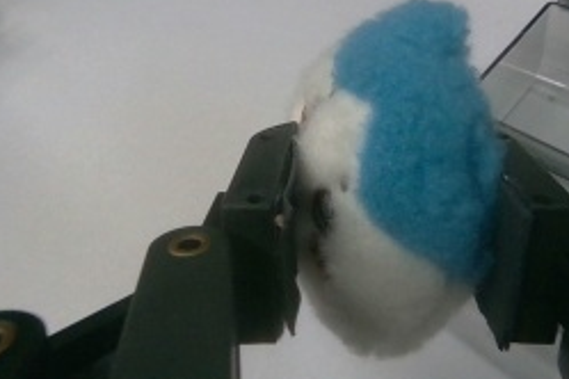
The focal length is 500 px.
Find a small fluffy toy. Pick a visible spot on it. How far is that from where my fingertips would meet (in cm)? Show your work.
Where the fingertips would meet: at (367, 167), depth ≈ 11.2 cm
Small fluffy toy: at (401, 147), depth ≈ 8.0 cm
Forward = object depth - fingertip depth = 8.0 - 11.2 = -3.2 cm
Right of the fingertips ≈ 0.3 cm
Down from the fingertips ≈ -0.5 cm
Straight-line distance = √(forward² + right² + down²) = √((-3.2)² + 0.3² + (-0.5)²) = 3.3 cm
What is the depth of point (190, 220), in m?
0.252
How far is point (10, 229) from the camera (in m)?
0.275
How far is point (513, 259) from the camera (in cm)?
7.8
